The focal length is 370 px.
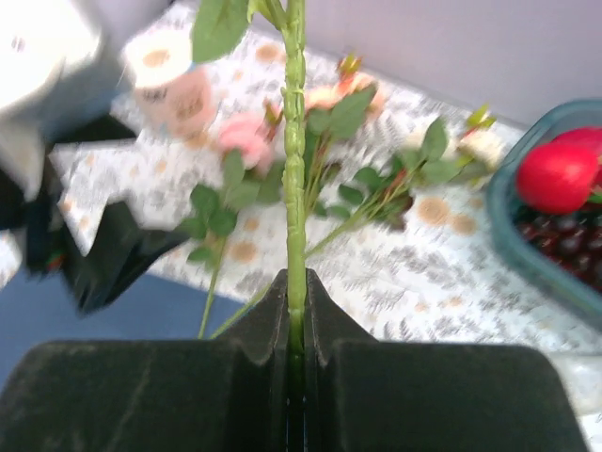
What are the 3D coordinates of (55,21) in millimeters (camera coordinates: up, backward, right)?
(61, -108, -72)

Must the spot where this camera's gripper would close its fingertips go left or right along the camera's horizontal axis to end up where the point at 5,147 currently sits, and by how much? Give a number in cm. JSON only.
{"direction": "left", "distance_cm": 9.8}

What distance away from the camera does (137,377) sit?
0.03 metres

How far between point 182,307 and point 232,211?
0.429 ft

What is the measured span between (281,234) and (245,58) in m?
0.34

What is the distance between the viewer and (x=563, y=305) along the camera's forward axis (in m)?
0.42

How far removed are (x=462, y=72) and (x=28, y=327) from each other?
662mm

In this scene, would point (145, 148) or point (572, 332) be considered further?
point (145, 148)

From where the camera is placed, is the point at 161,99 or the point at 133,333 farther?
the point at 161,99

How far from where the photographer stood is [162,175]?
0.53m

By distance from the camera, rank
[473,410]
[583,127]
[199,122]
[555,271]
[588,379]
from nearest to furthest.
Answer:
[473,410] → [555,271] → [588,379] → [583,127] → [199,122]

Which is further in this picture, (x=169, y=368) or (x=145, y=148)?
(x=145, y=148)

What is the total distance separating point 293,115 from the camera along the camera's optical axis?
3.90 inches

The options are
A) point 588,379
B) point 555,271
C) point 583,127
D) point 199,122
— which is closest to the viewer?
point 555,271

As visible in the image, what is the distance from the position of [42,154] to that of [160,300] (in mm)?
346

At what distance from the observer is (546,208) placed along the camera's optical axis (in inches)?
15.56

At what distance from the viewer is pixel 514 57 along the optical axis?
47.1 cm

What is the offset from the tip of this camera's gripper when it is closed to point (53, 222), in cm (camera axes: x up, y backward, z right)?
(2.3, -2.7, -11.8)

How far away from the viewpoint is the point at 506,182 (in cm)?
40.1

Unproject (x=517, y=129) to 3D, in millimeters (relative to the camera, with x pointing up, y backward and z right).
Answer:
(147, -537, 318)

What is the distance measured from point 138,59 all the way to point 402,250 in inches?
16.68

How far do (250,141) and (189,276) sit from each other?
0.18m

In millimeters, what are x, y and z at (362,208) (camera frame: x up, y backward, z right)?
(27, -470, 78)

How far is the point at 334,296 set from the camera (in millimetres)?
442

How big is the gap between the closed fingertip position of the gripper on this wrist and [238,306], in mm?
311

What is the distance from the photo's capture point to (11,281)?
47.0 cm

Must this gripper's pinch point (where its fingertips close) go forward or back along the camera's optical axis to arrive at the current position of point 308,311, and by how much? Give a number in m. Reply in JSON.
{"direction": "back", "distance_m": 0.051}
